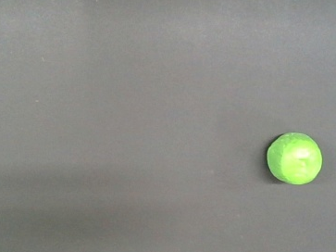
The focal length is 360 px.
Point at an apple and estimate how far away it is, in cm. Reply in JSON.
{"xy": [294, 158], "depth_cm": 50.1}
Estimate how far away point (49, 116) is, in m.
0.557
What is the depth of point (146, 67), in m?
0.542
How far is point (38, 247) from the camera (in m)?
0.599
